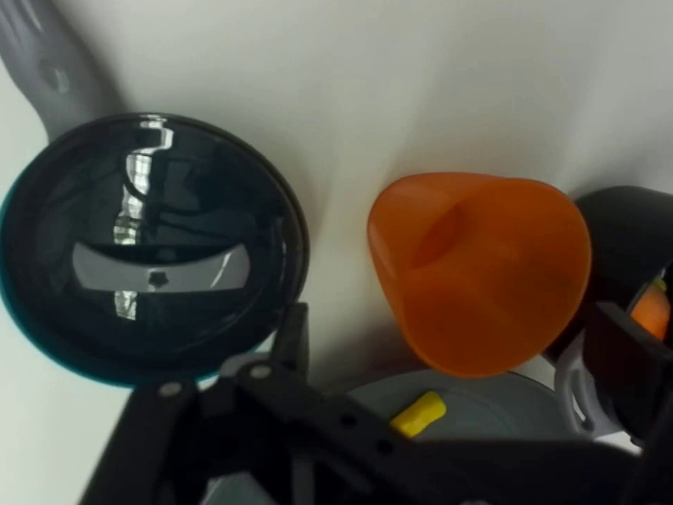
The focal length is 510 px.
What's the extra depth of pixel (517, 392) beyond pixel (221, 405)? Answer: 16.9 centimetres
